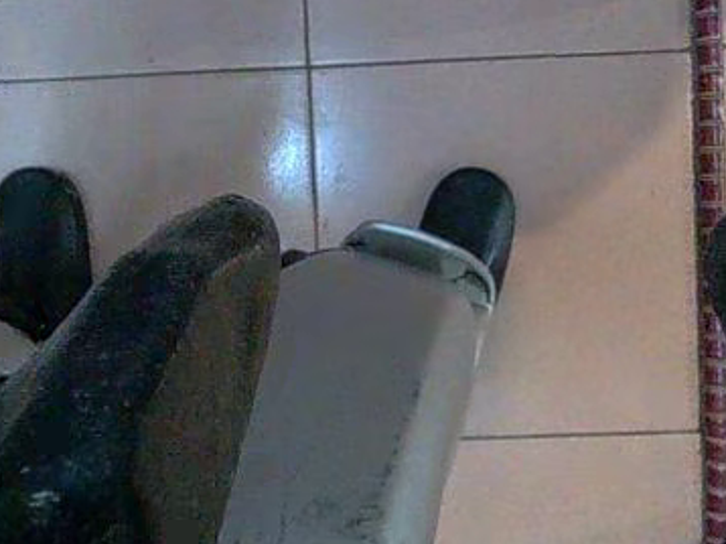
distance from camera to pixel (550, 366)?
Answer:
64.7 centimetres.
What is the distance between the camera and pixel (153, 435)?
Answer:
6.5 centimetres.
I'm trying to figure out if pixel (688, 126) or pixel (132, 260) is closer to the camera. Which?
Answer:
Pixel (132, 260).
